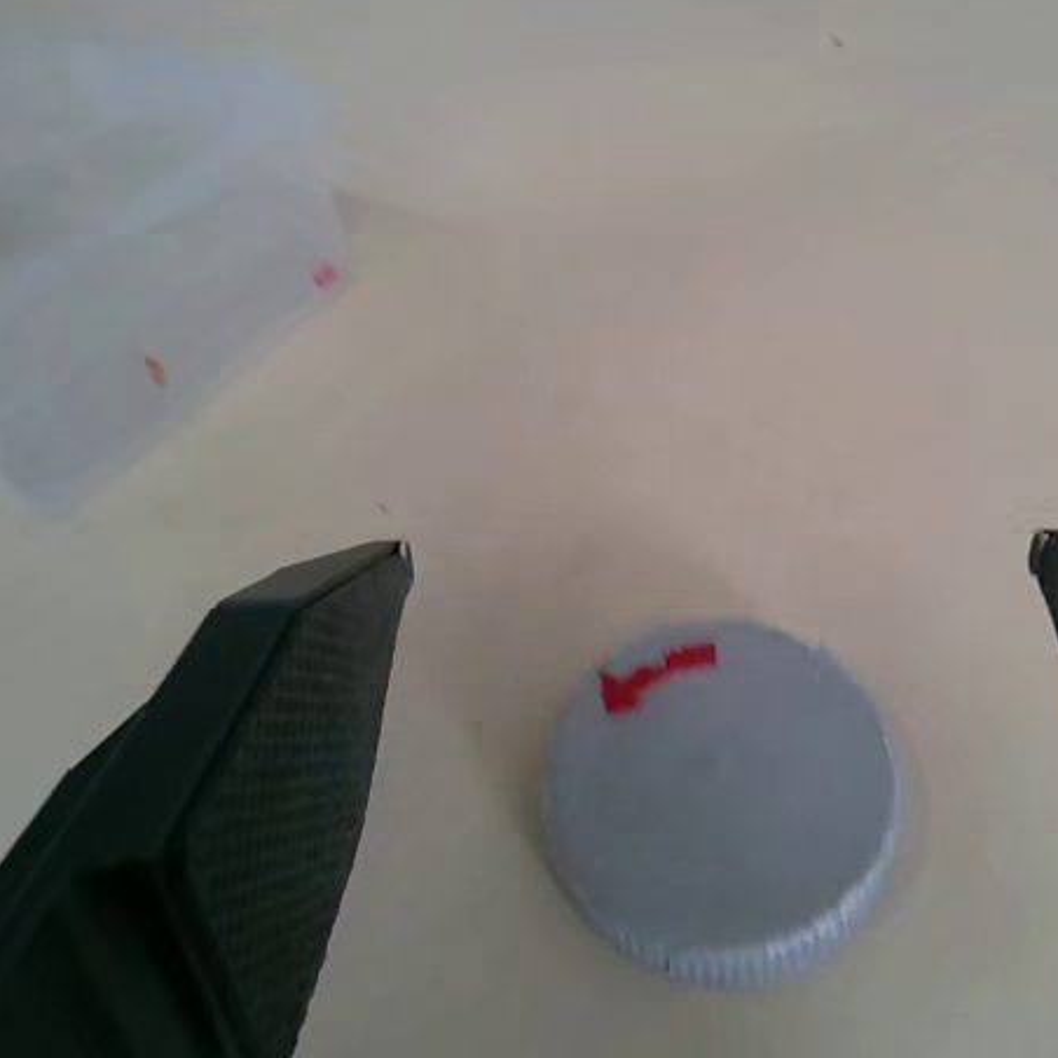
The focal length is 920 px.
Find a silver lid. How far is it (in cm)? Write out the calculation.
Position in the image: (722, 832)
Opposite edges: (556, 728), (887, 875)
Size in the image = √((887 − 556)² + (875 − 728)²) = 362 px
Real size ≈ 5.2 cm
Distance from the camera = focal length × real size ÷ size in the image = 920 × 5.2 ÷ 362 = 13.2 cm
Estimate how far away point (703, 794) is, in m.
0.13
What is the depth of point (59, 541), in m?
0.18
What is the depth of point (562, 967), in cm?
12.0
